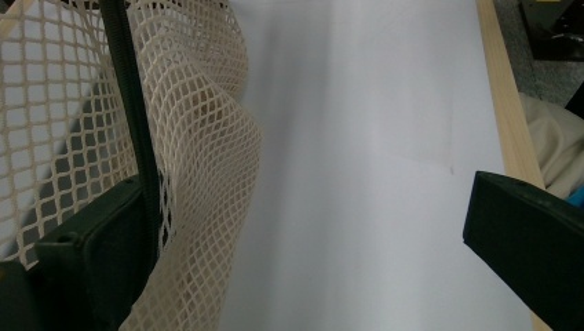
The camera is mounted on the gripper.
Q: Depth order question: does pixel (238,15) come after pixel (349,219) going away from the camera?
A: Yes
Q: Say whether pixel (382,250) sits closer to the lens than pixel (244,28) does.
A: Yes
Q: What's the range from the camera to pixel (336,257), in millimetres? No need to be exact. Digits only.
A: 200
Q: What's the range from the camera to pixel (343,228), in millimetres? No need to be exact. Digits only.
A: 208
